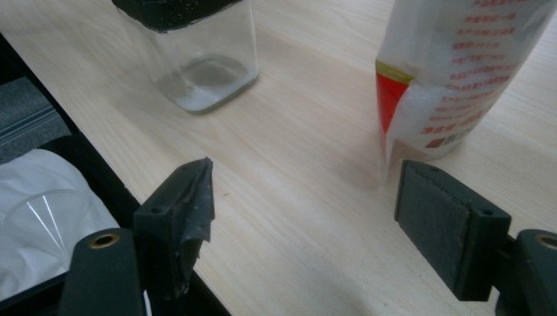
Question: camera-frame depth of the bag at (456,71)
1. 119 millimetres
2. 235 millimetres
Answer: 1

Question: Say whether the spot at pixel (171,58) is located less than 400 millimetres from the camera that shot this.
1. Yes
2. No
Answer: 1

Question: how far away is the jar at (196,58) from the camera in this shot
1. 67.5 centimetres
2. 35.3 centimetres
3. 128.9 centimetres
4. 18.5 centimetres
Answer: 4

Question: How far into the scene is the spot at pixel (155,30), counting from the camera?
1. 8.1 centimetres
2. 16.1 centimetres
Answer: 2

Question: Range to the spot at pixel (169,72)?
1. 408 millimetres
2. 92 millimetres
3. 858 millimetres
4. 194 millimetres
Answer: 4

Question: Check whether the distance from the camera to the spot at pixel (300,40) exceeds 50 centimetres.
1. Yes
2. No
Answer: 2

